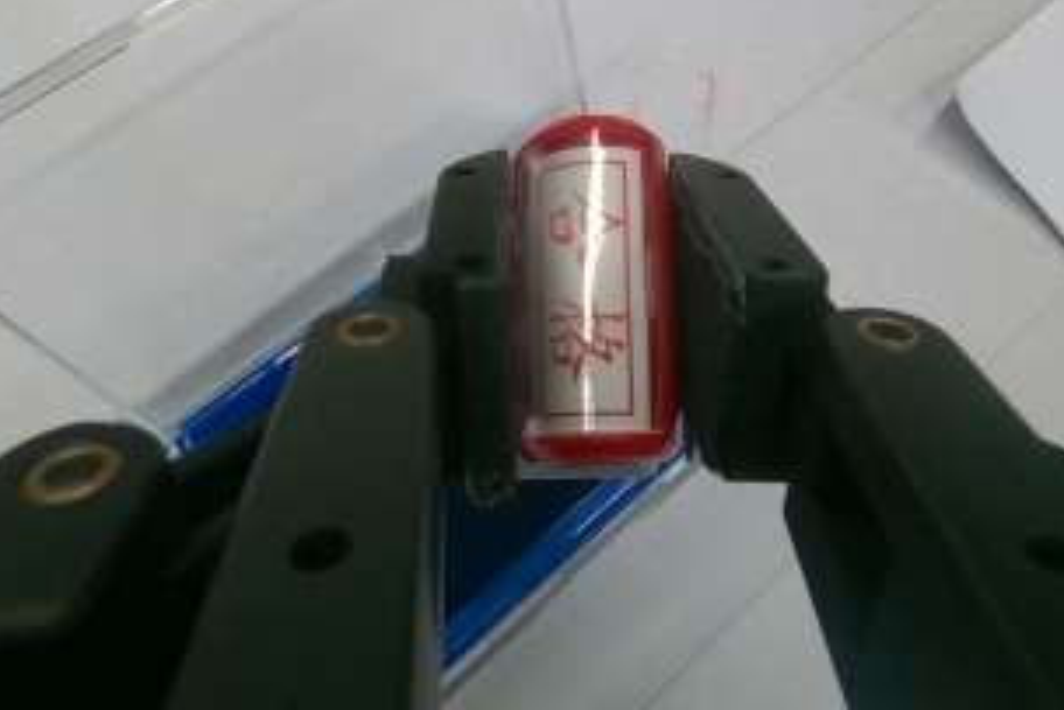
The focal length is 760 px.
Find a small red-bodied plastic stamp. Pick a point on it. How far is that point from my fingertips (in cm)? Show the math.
Where the fingertips would meet: at (569, 257), depth ≈ 10.8 cm
Small red-bodied plastic stamp: at (593, 295), depth ≈ 10.1 cm
Ahead = object depth - fingertip depth = 10.1 - 10.8 = -0.7 cm
Right of the fingertips ≈ 0.3 cm
Down from the fingertips ≈ 0.5 cm
Straight-line distance = √(ahead² + right² + down²) = √((-0.7)² + 0.3² + 0.5²) = 0.9 cm
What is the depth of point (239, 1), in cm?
23.7
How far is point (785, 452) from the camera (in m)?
0.089
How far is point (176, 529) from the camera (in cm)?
6.7
